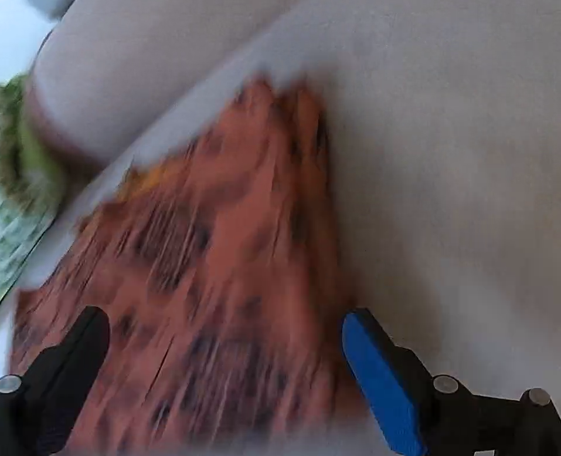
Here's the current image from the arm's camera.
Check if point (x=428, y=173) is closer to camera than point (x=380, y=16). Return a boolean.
true
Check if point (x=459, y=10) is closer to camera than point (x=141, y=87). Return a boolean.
true
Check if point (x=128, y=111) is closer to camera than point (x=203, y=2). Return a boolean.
false
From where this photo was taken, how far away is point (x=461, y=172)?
around 18.5 cm
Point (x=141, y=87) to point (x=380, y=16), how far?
around 36.6 cm
